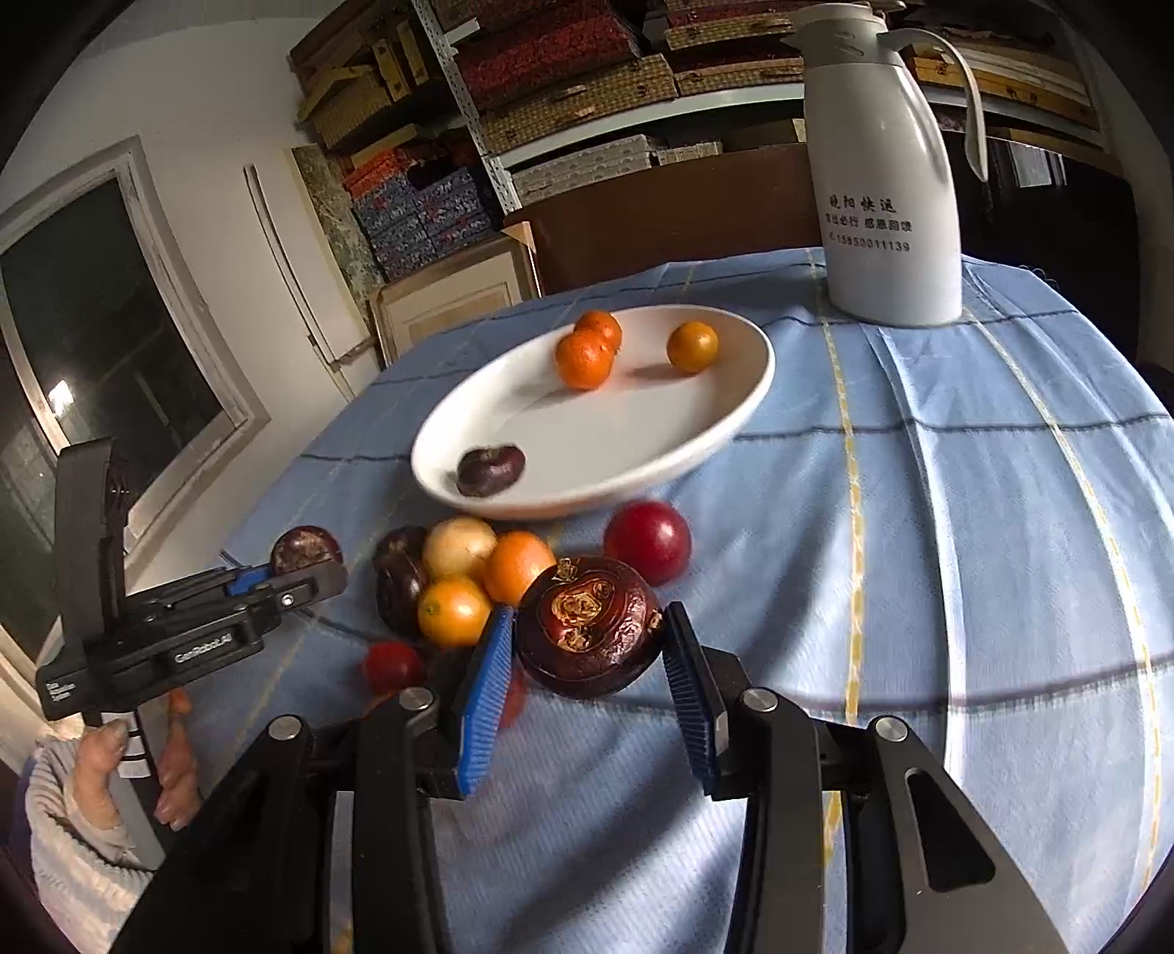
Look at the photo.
Question: Estimate the camera-relative 3D coordinates of the white thermos jug. Units: inches. Axes: x right, y down, z forward.
Answer: 9.0, -9.0, 9.3

